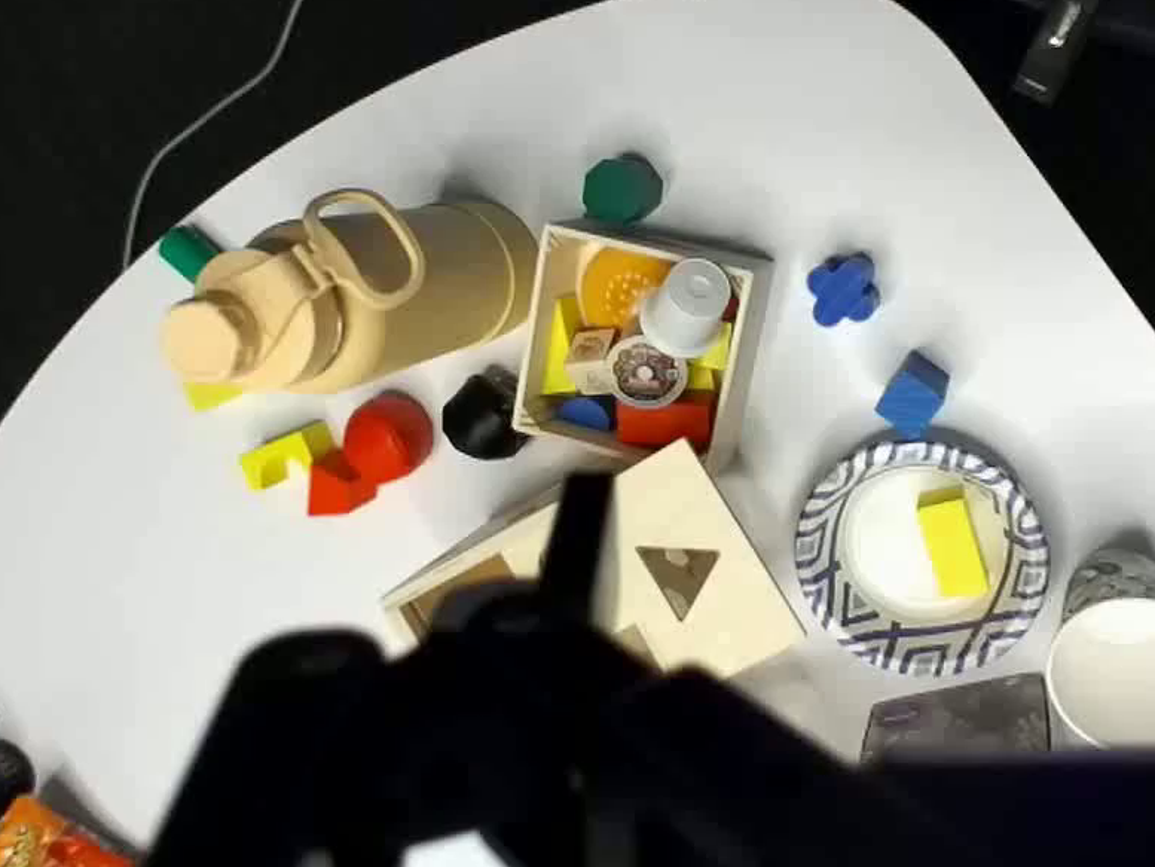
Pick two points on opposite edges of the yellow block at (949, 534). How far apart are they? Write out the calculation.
Physical size ~ 6.9 cm
Edges: (937, 489), (966, 598)
Apparent size = sqrt((966 - 937)**2 + (598 - 489)**2) = 113 px
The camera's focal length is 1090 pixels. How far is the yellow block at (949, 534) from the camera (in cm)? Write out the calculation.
Distance from the camera = focal length * physical size / apparent size = 1090 * 6.9 / 113 = 66.6 cm
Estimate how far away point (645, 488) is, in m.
0.581
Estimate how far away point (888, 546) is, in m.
0.696
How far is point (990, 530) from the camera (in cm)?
67.1
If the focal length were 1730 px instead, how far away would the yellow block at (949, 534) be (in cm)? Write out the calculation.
Distance from the camera = focal length * physical size / apparent size = 1730 * 6.9 / 113 = 105.6 cm
